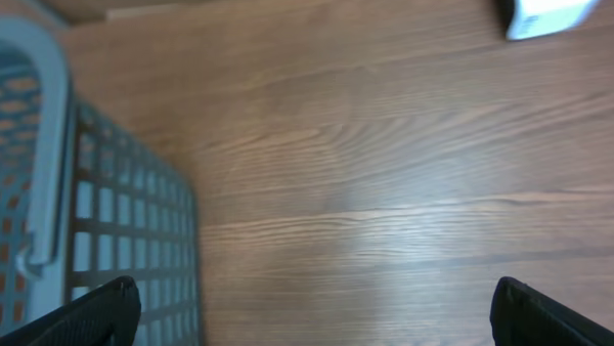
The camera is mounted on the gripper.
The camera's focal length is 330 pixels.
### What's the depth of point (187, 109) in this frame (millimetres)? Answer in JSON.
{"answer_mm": 520}

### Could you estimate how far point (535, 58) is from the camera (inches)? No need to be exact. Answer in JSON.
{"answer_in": 18}

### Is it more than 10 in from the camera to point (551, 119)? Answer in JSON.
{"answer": true}

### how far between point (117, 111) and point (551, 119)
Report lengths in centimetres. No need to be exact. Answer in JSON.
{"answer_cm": 64}

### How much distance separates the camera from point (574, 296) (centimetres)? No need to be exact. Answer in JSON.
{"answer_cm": 37}

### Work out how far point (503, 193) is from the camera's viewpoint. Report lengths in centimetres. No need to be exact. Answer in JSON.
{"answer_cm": 41}

